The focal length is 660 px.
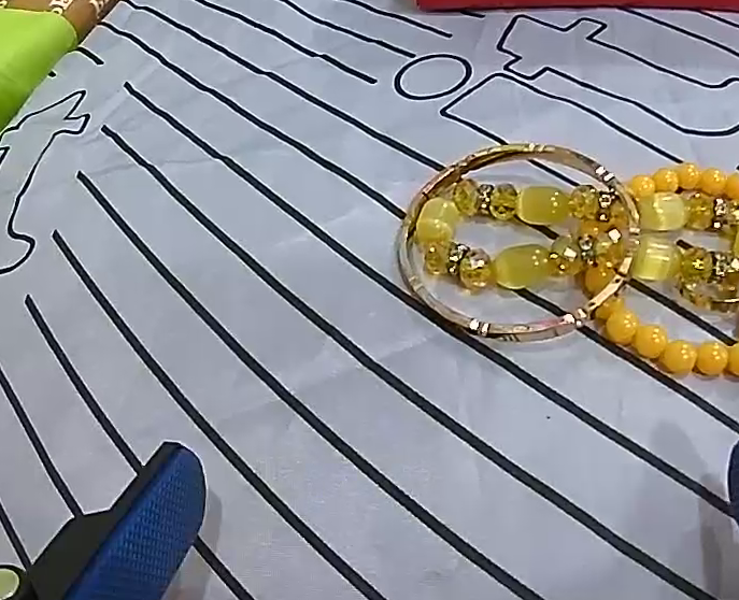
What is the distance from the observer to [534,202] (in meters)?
0.160

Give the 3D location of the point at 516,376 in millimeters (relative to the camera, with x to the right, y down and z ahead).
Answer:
(32, 17, 141)

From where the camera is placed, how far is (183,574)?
125 millimetres

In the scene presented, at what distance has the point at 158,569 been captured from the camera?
10.2 cm

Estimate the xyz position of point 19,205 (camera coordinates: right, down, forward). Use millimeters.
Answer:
(-123, -30, 207)

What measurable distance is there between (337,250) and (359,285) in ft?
0.046

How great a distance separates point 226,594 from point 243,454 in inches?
1.24

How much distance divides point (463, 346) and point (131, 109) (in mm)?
161

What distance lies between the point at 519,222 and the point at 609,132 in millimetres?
45

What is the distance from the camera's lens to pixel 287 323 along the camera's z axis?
0.160m

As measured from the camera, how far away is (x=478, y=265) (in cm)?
15.5

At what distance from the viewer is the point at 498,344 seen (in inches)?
5.76

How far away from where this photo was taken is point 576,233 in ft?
0.507

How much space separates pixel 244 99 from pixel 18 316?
0.106m

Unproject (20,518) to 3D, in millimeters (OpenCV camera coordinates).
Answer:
(-85, 53, 137)

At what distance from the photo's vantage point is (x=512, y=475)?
0.127m

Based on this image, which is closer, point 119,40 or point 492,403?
point 492,403

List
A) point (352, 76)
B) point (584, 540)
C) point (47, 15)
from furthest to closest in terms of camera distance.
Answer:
point (47, 15) > point (352, 76) > point (584, 540)

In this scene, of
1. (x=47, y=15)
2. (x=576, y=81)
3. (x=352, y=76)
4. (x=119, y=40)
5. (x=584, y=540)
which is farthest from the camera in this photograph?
(x=47, y=15)

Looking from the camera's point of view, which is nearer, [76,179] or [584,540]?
[584,540]

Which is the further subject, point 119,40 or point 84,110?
point 119,40

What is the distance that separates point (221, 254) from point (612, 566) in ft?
0.409

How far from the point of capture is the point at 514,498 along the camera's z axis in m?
0.124
